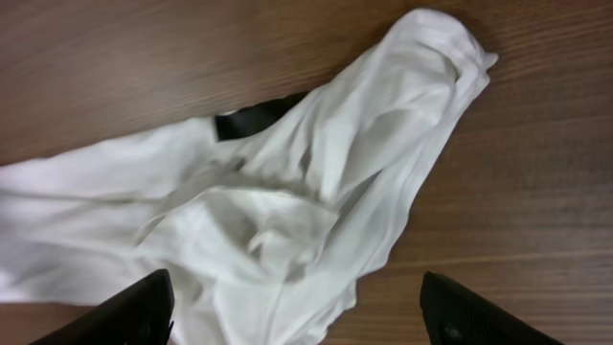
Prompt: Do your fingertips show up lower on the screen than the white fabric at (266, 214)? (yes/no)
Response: yes

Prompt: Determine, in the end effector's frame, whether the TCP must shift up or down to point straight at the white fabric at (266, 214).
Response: down

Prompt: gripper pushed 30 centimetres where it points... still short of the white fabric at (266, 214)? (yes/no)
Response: no

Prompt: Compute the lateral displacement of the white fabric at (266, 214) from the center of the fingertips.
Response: 0.029 metres to the left

